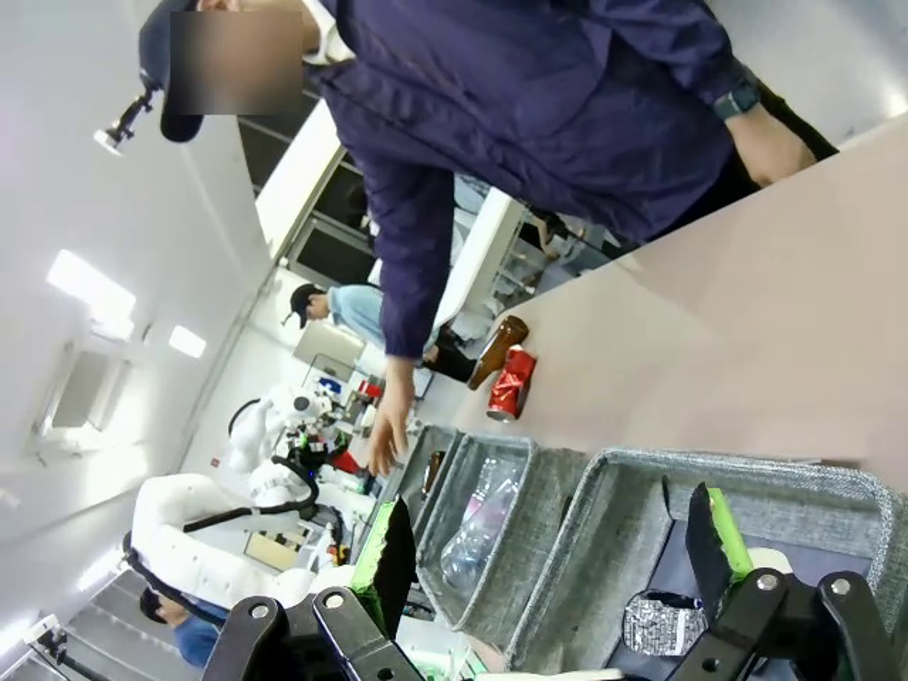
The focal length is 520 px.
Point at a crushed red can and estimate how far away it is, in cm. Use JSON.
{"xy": [512, 386], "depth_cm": 82.8}
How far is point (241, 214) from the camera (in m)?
4.24
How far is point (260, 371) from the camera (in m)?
5.81
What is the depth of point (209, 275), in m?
4.12
